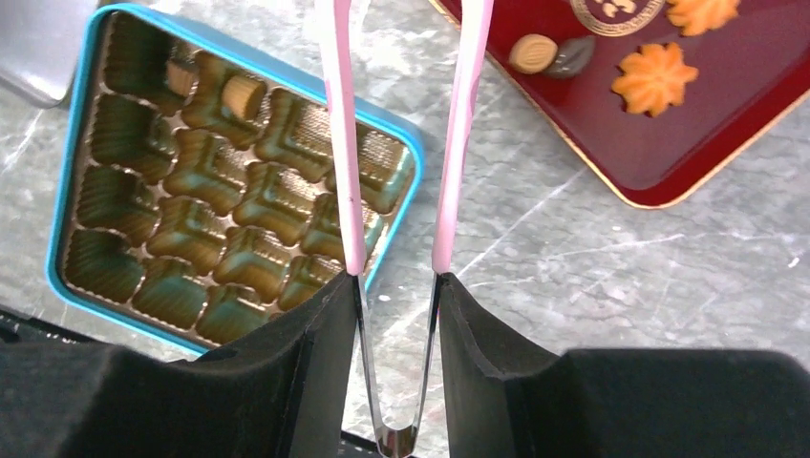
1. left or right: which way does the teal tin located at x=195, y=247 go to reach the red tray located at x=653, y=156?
Right
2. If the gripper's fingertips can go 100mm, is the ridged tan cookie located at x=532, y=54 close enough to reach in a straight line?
No
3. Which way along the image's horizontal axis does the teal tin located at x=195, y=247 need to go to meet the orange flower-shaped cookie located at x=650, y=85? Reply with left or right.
Right
